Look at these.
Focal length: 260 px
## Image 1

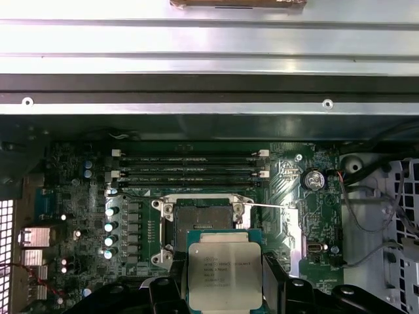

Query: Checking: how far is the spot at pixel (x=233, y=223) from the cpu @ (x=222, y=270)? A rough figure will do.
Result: about 11 cm
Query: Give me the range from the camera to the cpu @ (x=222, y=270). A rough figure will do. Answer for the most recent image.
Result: about 15 cm
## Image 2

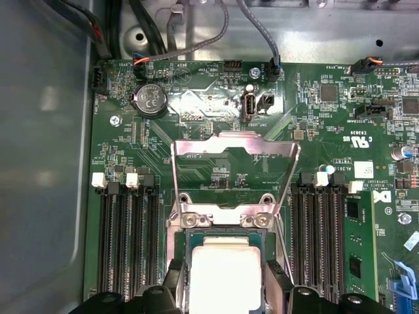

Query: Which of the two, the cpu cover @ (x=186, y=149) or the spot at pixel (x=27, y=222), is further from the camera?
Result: the cpu cover @ (x=186, y=149)
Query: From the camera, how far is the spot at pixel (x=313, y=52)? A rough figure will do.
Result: about 20 cm
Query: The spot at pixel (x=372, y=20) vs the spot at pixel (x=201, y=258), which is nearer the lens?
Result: the spot at pixel (x=201, y=258)
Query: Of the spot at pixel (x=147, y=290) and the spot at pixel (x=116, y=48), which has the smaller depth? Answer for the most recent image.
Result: the spot at pixel (x=147, y=290)
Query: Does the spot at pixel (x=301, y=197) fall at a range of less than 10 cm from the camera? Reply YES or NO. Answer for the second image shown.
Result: NO
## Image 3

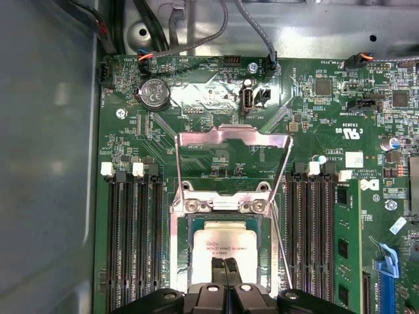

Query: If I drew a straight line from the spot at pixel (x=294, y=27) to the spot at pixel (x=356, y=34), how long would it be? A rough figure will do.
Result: about 5 cm
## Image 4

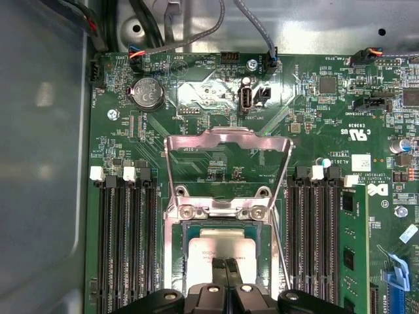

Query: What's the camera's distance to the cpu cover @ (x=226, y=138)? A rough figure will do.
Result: about 12 cm
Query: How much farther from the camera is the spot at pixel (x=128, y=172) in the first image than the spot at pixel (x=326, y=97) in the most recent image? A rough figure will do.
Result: 8 cm
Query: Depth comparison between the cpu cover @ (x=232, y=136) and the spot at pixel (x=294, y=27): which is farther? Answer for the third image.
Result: the spot at pixel (x=294, y=27)
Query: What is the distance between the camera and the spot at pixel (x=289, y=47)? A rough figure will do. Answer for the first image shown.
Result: about 30 cm
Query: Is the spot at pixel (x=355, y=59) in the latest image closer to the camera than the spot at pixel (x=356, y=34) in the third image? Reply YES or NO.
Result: YES
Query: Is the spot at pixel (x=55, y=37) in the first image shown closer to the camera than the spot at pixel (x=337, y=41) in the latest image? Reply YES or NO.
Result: NO
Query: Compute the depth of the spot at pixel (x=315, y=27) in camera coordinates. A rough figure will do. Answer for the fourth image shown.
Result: about 19 cm
